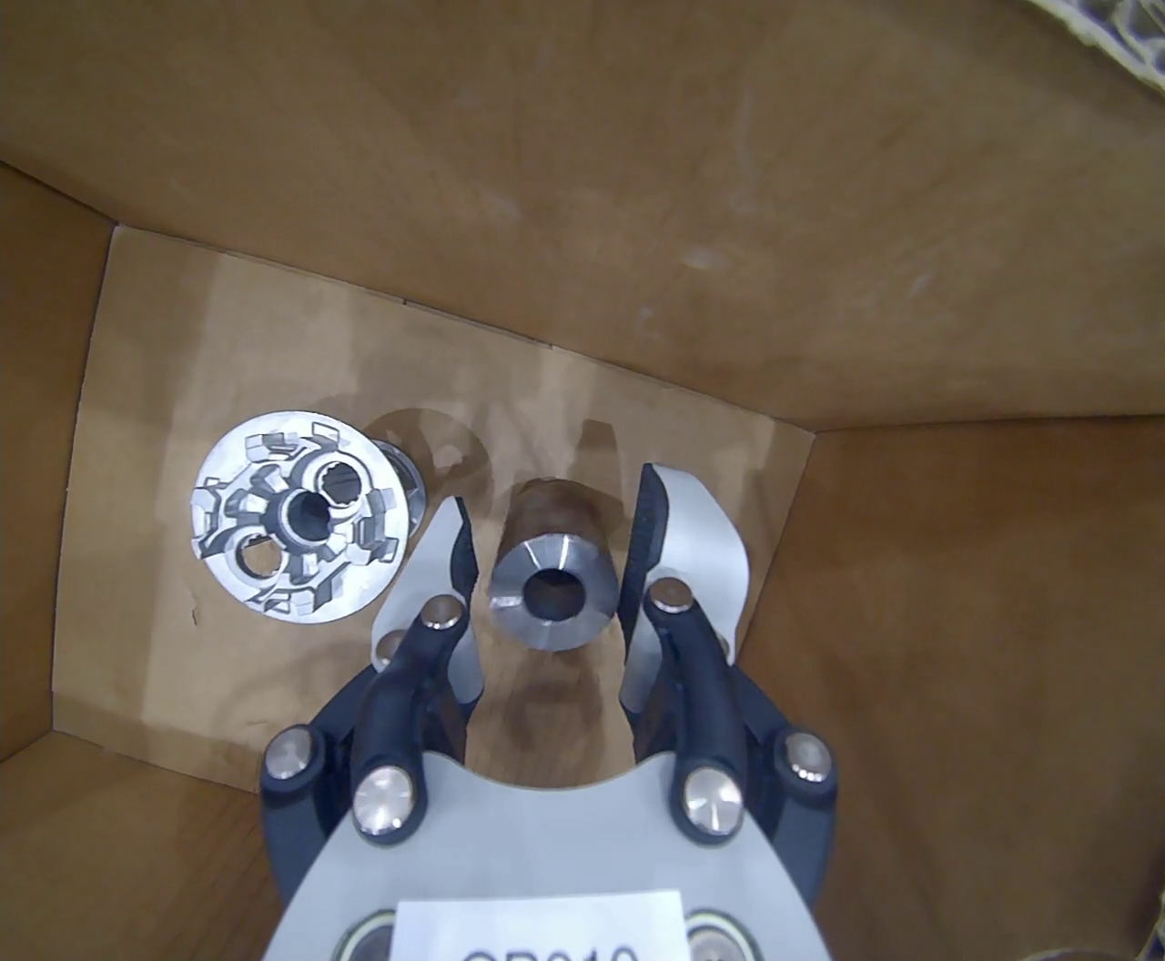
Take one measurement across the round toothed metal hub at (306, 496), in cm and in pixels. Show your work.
Real span ≈ 5.7 cm
Opposite edges: (267, 614), (333, 418)
Apparent span = √((333 - 267)² + (614 - 418)²) = 207 px
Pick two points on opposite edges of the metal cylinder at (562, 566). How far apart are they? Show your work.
Real span ≈ 3.1 cm
Opposite edges: (498, 551), (617, 580)
Apparent span = √((617 - 498)² + (580 - 551)²) = 122 px
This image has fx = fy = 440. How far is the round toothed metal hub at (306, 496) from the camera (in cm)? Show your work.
Depth = focal length × real span / apparent span = 440 × 5.7 / 207 = 12.1 cm
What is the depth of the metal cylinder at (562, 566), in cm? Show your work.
Depth = focal length × real span / apparent span = 440 × 3.1 / 122 = 11.2 cm
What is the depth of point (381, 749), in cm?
6.4
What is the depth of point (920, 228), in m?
0.052
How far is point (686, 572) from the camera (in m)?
0.095
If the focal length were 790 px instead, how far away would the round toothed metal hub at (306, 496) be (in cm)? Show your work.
Depth = focal length × real span / apparent span = 790 × 5.7 / 207 = 21.8 cm
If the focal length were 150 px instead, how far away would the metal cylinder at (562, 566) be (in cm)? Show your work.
Depth = focal length × real span / apparent span = 150 × 3.1 / 122 = 3.8 cm
